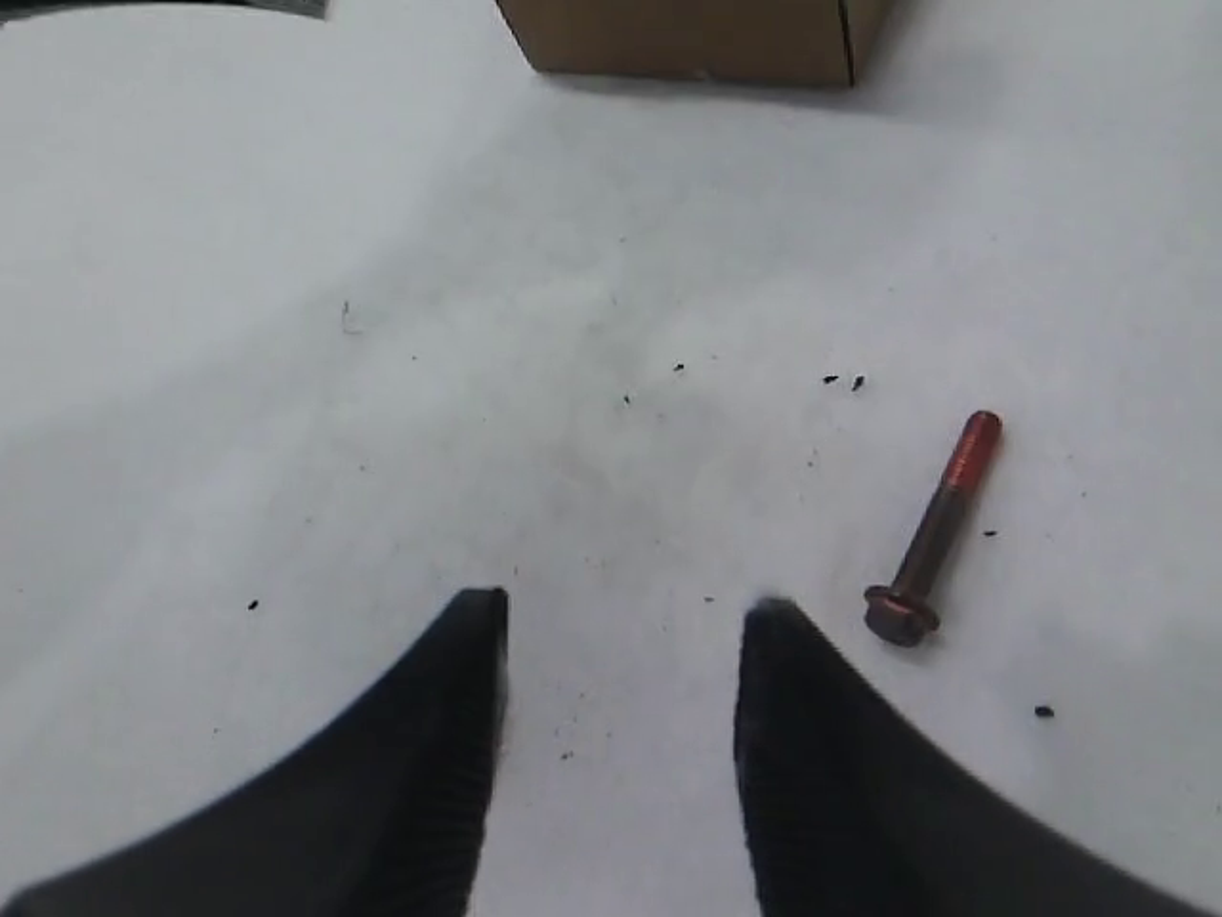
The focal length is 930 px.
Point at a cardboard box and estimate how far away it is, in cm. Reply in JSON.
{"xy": [791, 42], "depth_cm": 34.0}
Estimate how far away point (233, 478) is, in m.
0.367
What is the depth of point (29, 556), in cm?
38.6
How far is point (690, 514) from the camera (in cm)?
29.8
